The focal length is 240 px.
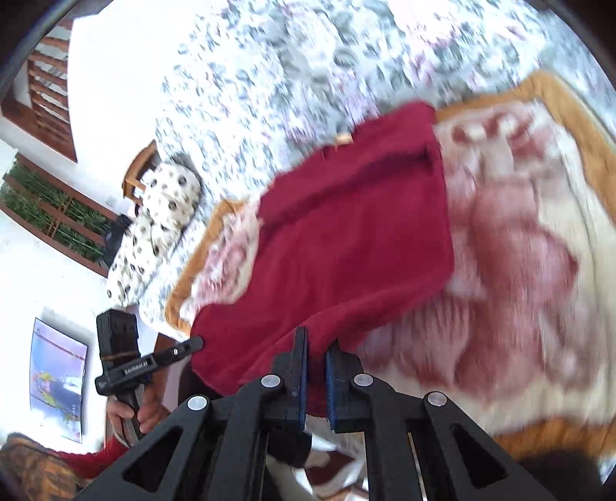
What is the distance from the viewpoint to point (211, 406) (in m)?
0.068

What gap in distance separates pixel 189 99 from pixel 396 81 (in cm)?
61.9

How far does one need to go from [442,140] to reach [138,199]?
1.563 metres

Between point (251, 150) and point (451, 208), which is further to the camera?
point (251, 150)

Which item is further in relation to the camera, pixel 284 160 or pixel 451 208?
pixel 284 160

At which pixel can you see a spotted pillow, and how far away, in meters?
(162, 216), 0.701 meters

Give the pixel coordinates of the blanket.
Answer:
(539,270)

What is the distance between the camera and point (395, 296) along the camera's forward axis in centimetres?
14.2

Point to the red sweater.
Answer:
(347, 239)

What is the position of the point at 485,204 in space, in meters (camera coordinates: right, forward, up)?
(0.156, 0.162, 0.062)

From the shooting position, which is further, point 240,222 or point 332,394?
point 240,222

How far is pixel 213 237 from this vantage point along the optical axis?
0.724m

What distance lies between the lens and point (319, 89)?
372 mm

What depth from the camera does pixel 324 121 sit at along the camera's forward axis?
42.8cm

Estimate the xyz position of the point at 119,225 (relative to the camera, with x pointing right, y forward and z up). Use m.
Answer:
(-1.653, 1.529, 0.414)

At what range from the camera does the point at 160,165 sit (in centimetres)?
68.1

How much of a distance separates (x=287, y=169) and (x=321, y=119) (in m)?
0.187

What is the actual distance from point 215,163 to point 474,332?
815 mm

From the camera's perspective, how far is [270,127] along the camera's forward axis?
49.9cm

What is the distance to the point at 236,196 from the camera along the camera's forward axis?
0.760 metres
